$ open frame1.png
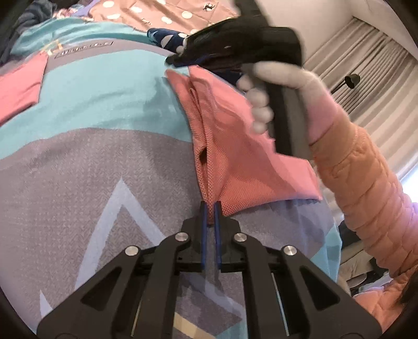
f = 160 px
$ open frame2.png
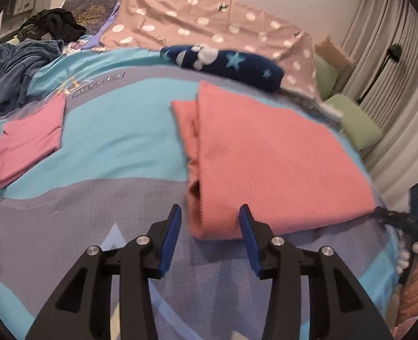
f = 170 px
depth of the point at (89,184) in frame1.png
9.0 centimetres

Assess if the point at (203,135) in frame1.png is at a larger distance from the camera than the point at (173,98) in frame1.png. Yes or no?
no

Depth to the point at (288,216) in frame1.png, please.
20.4 centimetres

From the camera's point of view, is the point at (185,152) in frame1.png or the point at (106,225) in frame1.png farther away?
the point at (185,152) in frame1.png

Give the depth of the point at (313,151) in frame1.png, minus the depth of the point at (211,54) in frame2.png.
-24.5 centimetres

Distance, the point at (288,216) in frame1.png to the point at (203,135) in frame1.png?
16.4 centimetres

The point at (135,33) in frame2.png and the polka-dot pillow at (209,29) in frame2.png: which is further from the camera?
the polka-dot pillow at (209,29) in frame2.png

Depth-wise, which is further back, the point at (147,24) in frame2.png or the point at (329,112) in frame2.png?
the point at (147,24) in frame2.png

